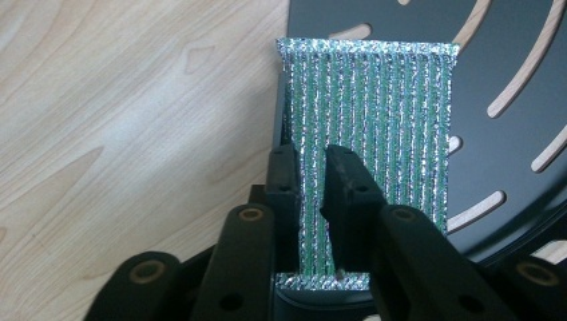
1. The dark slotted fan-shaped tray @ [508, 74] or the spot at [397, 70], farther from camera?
I think the dark slotted fan-shaped tray @ [508, 74].
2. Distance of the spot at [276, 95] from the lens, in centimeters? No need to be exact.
16 centimeters, roughly.
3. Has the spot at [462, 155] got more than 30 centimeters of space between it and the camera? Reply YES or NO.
NO
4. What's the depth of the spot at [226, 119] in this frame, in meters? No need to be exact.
Somewhere near 0.16 meters.
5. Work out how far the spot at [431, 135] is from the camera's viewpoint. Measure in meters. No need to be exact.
It's about 0.13 meters away.
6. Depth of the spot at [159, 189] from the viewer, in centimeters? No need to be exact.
I'd say 16 centimeters.
